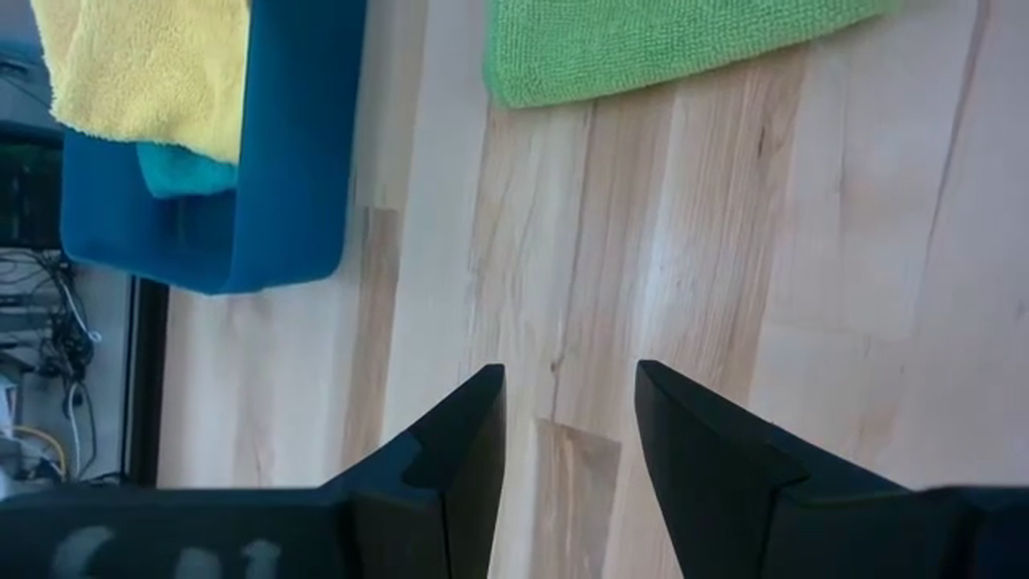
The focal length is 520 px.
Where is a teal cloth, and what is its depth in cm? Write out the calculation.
Position in the image: (184, 174)
Opposite edges: (187, 150), (187, 195)
Size in pixels = 195 − 150 = 45 px
Actual size ≈ 2.9 cm
Depth = focal length × actual size / size in pixels = 520 × 2.9 / 45 = 33.5 cm
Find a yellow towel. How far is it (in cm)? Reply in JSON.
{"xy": [145, 57], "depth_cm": 28.9}
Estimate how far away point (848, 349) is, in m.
0.172
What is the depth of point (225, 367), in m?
0.353
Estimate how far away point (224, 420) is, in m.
0.354
